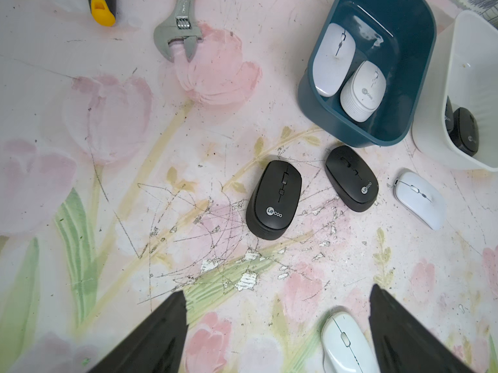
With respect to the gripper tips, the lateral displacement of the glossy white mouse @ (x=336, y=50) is 8 cm right.
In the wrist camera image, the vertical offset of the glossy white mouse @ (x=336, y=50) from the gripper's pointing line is 10 cm up.
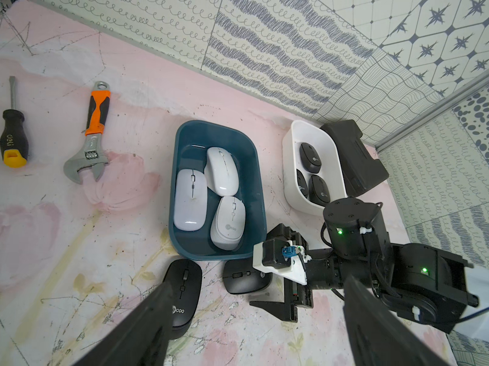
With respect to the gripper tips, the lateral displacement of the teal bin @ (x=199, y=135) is 12 cm left.
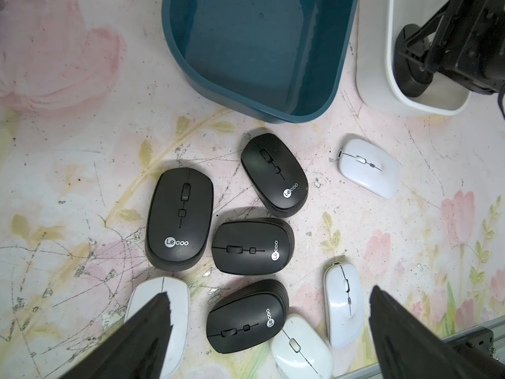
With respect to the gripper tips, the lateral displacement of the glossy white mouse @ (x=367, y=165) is 13 cm right.
